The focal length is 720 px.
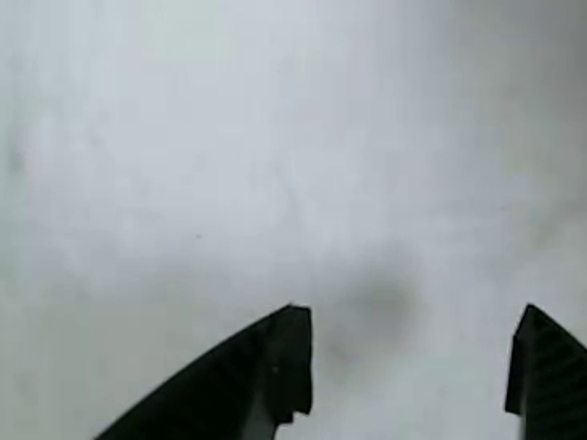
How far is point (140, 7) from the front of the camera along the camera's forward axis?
176 mm

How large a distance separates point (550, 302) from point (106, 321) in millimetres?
96

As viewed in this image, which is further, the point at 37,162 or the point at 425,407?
the point at 37,162

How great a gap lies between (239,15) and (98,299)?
2.87 inches

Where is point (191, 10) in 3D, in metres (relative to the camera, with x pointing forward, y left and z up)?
(0.174, 0.024, 0.050)

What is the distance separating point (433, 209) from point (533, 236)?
22 millimetres

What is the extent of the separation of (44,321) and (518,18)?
127 mm

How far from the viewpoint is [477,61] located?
16.3cm

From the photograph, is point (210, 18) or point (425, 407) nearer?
point (425, 407)

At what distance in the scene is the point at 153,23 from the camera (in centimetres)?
17.5

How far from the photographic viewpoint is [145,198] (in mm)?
167

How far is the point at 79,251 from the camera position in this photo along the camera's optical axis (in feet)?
0.546

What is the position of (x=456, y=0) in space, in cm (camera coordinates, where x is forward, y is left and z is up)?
(16.6, -3.8, 5.1)

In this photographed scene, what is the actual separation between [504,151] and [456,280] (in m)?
0.031

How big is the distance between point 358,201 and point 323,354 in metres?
0.034

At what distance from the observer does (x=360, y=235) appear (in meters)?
0.159

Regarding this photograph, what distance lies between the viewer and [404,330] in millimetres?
154

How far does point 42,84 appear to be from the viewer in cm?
17.6

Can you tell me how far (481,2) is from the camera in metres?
0.165

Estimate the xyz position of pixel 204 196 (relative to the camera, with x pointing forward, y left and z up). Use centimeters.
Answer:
(16.5, 2.0, 0.5)
